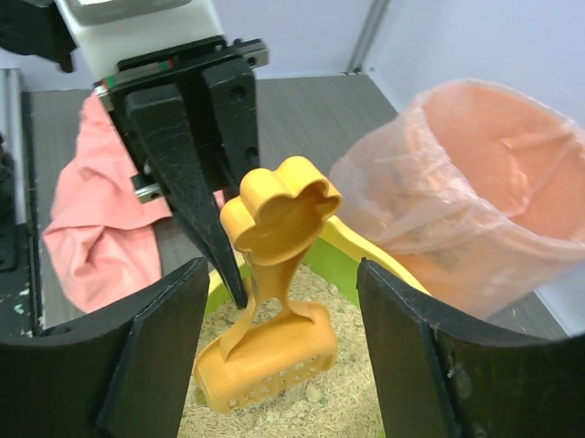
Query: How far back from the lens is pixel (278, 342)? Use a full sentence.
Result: Pixel (278, 342) appears at a camera distance of 8.5 inches.
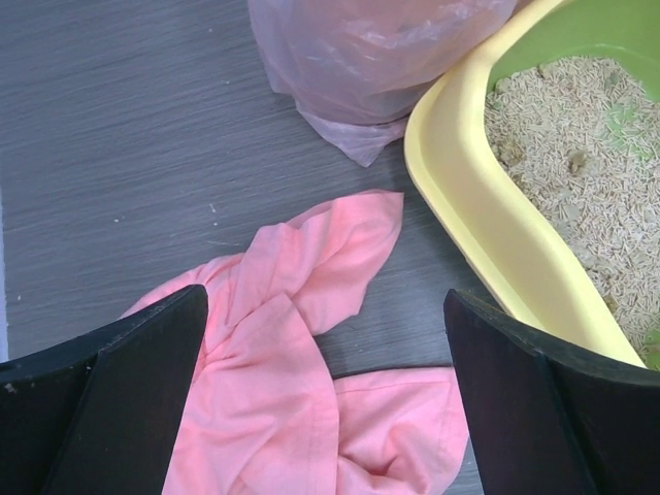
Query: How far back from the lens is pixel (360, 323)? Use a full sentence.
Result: Pixel (360, 323) appears at a camera distance of 15.2 inches.
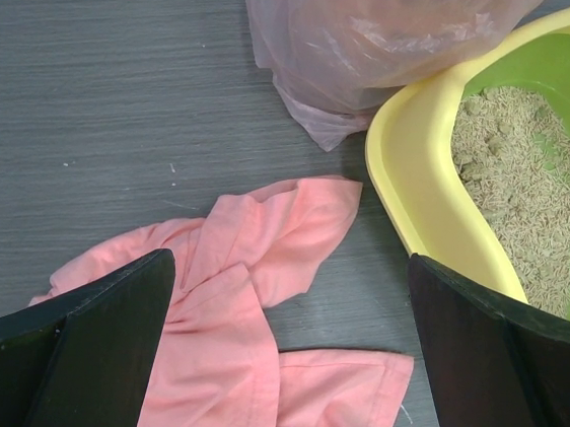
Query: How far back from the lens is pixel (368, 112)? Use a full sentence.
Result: Pixel (368, 112) appears at a camera distance of 15.3 inches.
